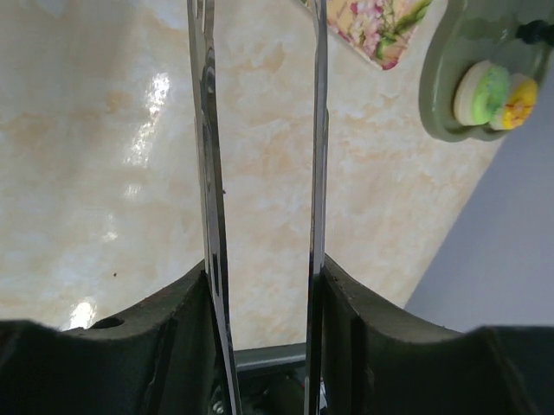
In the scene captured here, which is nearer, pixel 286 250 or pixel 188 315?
pixel 188 315

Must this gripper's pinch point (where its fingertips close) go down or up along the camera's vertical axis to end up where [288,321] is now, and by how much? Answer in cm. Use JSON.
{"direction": "down", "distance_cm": 11.1}

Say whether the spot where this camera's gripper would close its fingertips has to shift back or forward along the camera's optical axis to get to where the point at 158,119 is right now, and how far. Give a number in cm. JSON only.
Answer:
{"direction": "forward", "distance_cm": 6.8}

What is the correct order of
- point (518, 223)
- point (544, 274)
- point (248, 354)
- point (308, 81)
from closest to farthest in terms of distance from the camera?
point (308, 81) < point (248, 354) < point (544, 274) < point (518, 223)

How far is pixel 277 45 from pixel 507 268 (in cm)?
50.5

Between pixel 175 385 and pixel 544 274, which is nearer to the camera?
pixel 175 385

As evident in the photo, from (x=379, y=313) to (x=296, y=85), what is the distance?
0.721 feet

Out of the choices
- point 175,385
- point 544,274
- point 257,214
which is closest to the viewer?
point 175,385

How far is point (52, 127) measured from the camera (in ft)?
0.61

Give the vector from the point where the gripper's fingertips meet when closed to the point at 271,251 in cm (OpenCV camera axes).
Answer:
(-0.2, 2.0, 18.2)

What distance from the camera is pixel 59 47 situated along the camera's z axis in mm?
173

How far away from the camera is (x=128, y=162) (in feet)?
0.72

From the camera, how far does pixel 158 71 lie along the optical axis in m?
0.20

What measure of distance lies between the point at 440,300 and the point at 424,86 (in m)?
0.40

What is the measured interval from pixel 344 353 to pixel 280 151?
22.1 cm

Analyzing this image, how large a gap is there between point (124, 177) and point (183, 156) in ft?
0.14

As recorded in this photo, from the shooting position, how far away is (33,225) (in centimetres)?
20.4

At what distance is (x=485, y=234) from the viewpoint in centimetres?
55.4

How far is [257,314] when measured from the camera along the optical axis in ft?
1.19

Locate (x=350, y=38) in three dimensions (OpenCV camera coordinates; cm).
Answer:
(5.6, -13.1, 25.6)

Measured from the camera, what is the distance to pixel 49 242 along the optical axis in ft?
0.70

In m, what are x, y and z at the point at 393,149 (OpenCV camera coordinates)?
(0.126, -0.066, 0.367)

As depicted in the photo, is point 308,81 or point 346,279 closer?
point 346,279

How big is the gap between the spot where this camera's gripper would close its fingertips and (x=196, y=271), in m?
0.04

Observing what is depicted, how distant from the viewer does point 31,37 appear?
0.545 feet

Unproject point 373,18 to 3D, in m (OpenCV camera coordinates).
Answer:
(0.078, -0.155, 0.271)

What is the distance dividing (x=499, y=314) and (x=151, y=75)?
0.59 meters
